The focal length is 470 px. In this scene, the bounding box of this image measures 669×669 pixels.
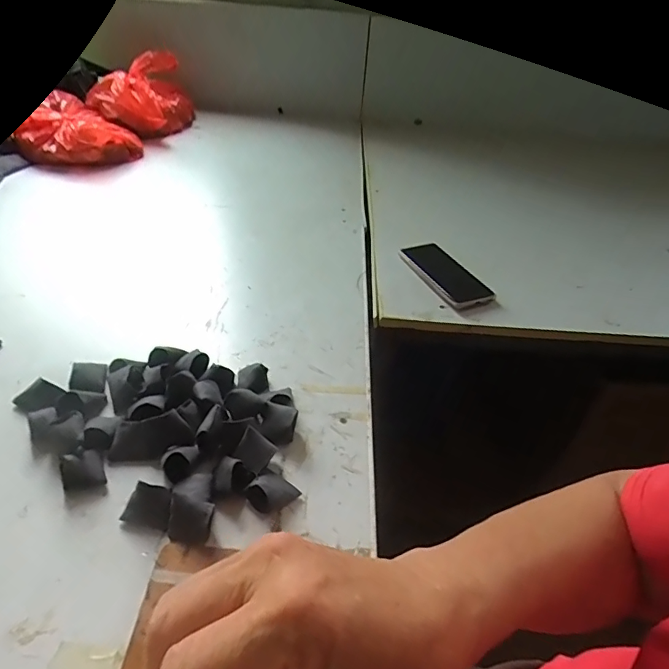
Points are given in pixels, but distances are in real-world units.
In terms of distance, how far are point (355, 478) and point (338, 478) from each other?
0.056 feet

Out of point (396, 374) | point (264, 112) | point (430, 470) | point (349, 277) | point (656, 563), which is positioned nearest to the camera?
point (656, 563)

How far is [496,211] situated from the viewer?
859 millimetres

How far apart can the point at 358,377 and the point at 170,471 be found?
23.3 cm

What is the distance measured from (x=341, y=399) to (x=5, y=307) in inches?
17.83

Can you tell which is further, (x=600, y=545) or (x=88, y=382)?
(x=88, y=382)

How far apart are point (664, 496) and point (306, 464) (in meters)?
0.30

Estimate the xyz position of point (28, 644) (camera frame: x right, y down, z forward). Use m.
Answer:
(-0.222, 0.225, 0.339)

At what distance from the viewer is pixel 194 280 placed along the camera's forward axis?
0.69m

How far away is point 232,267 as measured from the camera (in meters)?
0.72

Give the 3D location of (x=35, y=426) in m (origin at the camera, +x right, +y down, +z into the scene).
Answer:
(-0.293, 0.090, 0.458)

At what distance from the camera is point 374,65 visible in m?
1.05

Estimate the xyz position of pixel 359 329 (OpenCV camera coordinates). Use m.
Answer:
(0.033, -0.006, 0.620)

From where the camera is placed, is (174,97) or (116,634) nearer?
(116,634)

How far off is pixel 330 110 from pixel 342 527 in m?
1.17

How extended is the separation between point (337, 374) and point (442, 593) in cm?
39.4

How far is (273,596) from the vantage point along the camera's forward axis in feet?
0.46

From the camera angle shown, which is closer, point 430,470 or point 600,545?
point 600,545

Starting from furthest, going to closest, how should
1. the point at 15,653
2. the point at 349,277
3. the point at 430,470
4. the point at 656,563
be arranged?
the point at 430,470
the point at 349,277
the point at 15,653
the point at 656,563

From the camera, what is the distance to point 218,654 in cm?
13.3

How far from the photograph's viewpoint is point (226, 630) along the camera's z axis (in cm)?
13.9

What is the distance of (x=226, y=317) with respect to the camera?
62.3 cm

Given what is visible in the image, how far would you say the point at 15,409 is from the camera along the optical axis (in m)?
0.49
